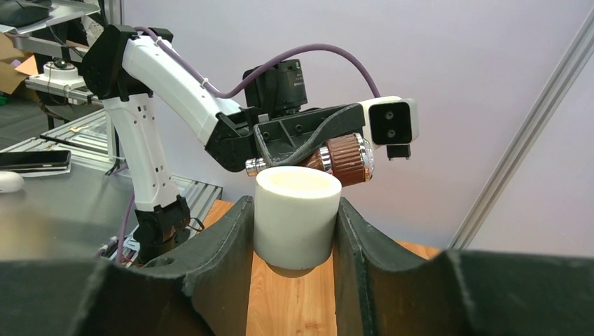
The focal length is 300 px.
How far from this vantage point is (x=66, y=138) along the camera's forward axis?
919 mm

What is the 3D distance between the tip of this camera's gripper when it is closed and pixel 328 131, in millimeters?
113

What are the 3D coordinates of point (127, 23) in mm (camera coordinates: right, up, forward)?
(-393, 337, 702)

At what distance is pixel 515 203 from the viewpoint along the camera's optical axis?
0.74m

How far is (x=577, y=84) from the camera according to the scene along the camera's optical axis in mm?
646

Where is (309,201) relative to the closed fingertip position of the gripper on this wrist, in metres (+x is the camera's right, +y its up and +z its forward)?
(0.011, 0.006, -0.046)

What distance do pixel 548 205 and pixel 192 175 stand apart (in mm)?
883

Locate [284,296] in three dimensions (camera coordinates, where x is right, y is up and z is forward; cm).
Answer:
(-2.0, -26.2, 60.4)

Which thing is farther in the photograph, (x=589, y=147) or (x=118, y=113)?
(x=589, y=147)

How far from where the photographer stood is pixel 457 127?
29.68 inches

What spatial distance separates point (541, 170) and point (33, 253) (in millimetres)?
1077

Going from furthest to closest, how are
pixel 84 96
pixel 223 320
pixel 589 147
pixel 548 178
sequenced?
pixel 84 96 → pixel 548 178 → pixel 589 147 → pixel 223 320

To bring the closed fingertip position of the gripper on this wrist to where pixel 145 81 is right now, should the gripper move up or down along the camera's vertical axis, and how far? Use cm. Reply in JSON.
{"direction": "up", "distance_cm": 13.6}

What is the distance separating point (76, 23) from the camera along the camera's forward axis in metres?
0.65

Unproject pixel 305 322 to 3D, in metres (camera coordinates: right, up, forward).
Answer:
(0.021, -0.293, 0.562)

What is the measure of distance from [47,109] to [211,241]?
1655 millimetres

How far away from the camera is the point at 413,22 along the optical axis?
65.9cm

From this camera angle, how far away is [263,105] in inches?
13.57

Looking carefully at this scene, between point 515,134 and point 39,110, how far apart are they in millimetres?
3485

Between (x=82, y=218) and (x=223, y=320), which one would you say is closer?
(x=223, y=320)

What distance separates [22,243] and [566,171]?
1103mm

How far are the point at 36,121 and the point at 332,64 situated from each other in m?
2.90

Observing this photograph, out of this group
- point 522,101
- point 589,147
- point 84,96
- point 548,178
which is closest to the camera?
point 589,147

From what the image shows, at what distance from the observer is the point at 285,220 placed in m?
0.11

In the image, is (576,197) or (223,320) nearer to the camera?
(223,320)

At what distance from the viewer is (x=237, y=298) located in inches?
3.79

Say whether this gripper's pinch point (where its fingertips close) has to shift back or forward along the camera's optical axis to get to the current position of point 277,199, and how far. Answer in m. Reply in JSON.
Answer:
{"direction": "back", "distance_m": 0.044}
